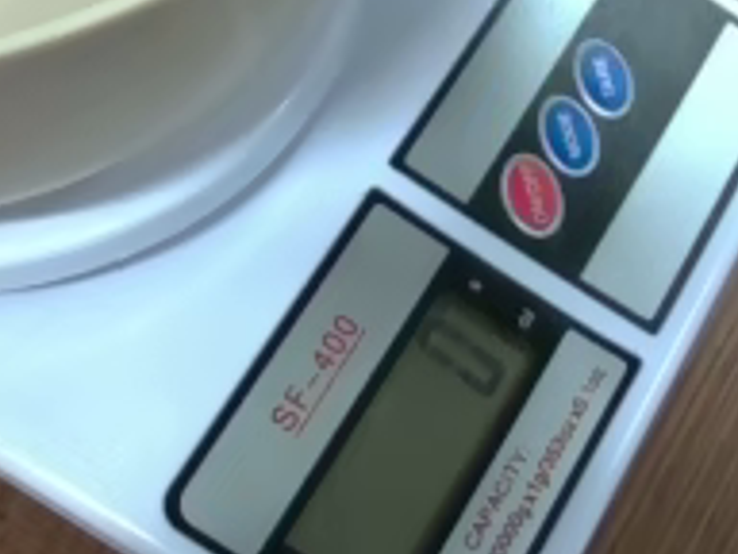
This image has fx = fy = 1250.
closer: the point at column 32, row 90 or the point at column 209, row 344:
The point at column 32, row 90.
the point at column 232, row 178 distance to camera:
20.8 cm.
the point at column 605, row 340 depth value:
21.8 cm.
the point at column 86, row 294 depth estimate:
20.5 cm.
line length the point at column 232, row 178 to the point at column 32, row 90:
7.1 cm.
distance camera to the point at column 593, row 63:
23.7 cm.
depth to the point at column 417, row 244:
21.7 cm.
